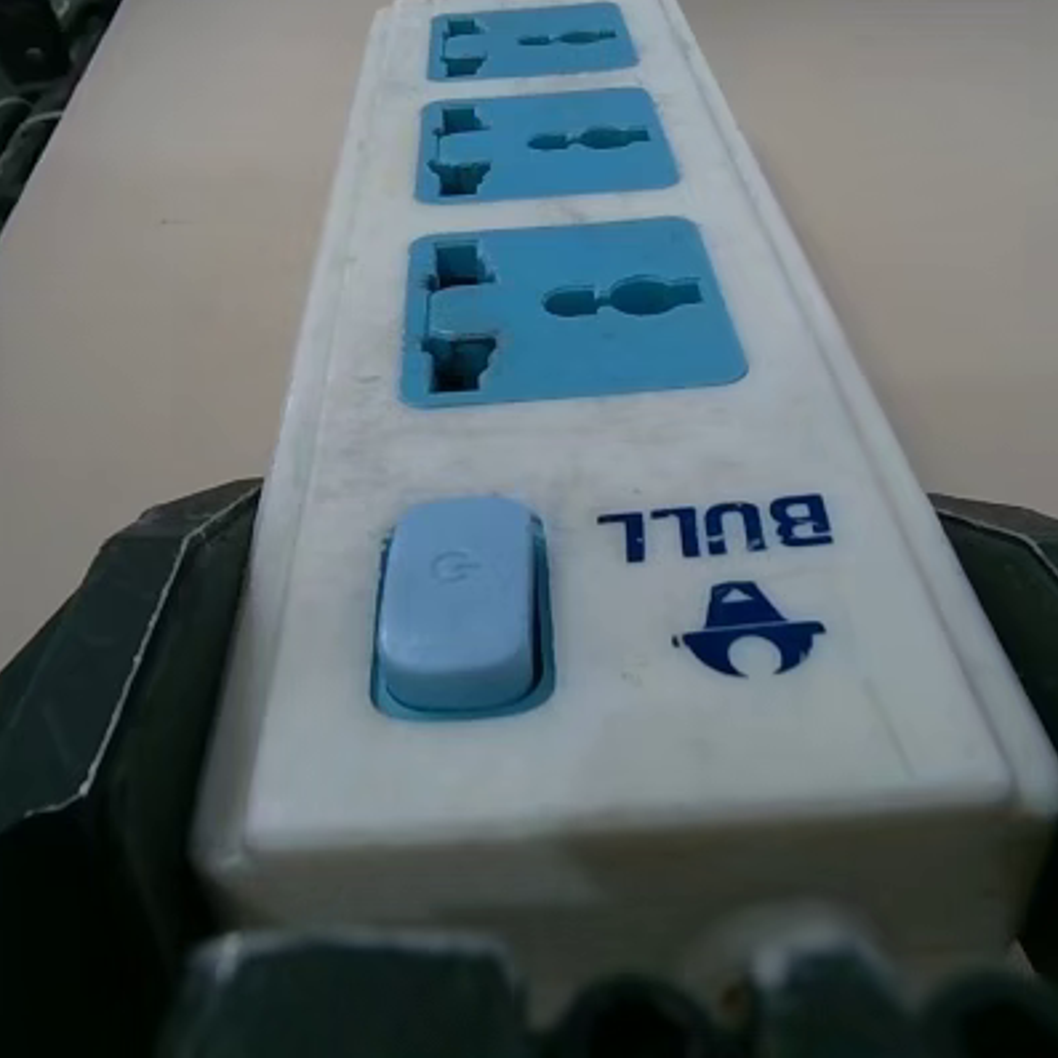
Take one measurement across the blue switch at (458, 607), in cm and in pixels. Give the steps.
True size ≈ 1.1 cm
Edges: (379, 607), (544, 607)
Size in the image = 544 − 379 = 165 px
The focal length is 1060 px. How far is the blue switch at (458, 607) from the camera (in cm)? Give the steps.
Depth = focal length × true size ÷ size in the image = 1060 × 1.1 ÷ 165 = 7.1 cm
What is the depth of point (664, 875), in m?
0.06
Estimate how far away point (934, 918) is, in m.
0.07
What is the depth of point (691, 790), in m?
0.06
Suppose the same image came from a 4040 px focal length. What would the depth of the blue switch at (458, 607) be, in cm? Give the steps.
Depth = focal length × true size ÷ size in the image = 4040 × 1.1 ÷ 165 = 26.9 cm
